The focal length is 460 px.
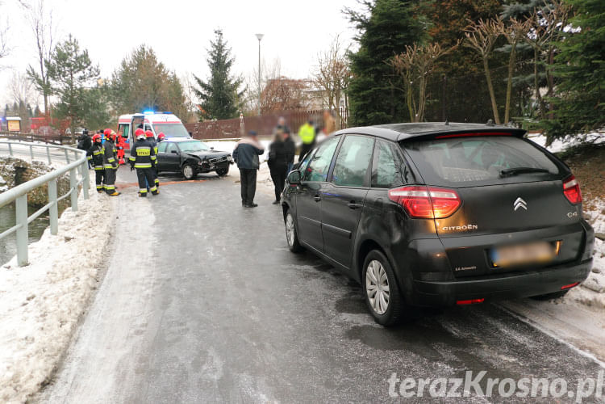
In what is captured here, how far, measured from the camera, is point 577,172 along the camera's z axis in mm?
7320

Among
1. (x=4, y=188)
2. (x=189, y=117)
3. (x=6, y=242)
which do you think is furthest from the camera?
(x=189, y=117)

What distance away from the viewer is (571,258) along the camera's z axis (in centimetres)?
364

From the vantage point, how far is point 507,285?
3.42 m

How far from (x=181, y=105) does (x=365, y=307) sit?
5315 centimetres

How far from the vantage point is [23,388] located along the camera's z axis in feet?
10.1

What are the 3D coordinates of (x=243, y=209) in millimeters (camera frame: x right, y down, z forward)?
(-1357, 175, 10641)

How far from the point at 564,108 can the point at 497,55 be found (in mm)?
15414

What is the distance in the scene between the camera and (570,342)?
355 centimetres

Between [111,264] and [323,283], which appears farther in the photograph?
[111,264]

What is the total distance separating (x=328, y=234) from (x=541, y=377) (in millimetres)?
2377

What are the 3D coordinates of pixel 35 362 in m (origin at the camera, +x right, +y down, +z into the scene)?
(-1.94, 1.16, 3.38)

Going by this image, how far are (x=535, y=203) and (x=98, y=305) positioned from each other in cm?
419

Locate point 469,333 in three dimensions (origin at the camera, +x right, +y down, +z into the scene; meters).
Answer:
(1.37, 1.08, 3.82)

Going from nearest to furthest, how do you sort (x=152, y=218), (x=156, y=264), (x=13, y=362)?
(x=13, y=362) → (x=156, y=264) → (x=152, y=218)

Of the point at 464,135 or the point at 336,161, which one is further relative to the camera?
the point at 336,161

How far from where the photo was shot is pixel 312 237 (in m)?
5.48

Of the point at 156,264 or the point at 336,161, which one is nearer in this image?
the point at 336,161

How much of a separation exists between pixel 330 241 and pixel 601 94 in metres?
4.69

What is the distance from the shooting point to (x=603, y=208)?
614cm

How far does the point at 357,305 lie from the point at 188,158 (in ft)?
44.0

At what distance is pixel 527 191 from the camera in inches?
139

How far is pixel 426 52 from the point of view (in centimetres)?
1559
